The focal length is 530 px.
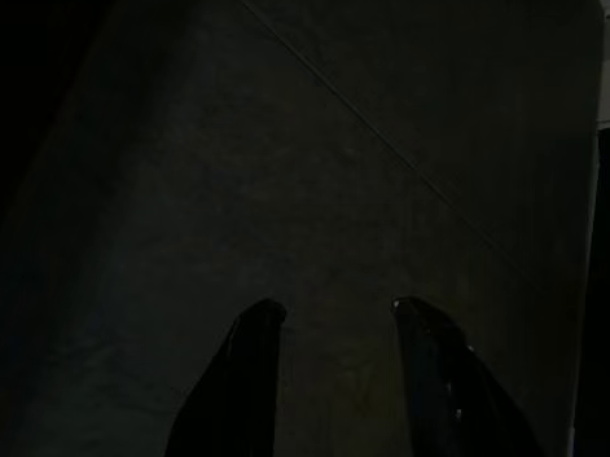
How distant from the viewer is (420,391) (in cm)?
9.3

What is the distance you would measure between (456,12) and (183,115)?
34.2cm

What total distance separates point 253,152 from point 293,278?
8.2 centimetres

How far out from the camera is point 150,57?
26.0cm

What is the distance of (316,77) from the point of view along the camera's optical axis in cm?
35.3

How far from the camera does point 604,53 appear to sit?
3.045 ft

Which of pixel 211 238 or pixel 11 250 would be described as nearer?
pixel 11 250

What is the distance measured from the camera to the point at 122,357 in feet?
0.797

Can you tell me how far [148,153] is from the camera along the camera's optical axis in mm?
257

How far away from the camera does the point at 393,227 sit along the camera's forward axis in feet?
1.335

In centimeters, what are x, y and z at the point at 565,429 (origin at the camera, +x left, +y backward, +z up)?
(-34.8, -69.8, -26.8)

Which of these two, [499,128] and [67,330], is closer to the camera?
[67,330]

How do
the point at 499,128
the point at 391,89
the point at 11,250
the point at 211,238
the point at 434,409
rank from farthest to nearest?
1. the point at 499,128
2. the point at 391,89
3. the point at 211,238
4. the point at 11,250
5. the point at 434,409

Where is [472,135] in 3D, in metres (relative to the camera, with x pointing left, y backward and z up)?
(-0.163, -0.512, 0.091)

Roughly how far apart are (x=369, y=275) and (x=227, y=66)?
177mm

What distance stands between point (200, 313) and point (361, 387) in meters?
0.148

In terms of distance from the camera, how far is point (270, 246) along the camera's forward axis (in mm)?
313

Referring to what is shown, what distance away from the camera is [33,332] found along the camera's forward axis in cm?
21.6

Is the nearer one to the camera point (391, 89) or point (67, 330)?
point (67, 330)

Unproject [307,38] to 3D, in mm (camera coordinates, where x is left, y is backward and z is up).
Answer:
(-2, -345, 126)

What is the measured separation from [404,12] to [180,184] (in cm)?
26.9

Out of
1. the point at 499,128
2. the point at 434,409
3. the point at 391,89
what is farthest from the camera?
the point at 499,128

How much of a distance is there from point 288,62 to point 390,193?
13.3 cm
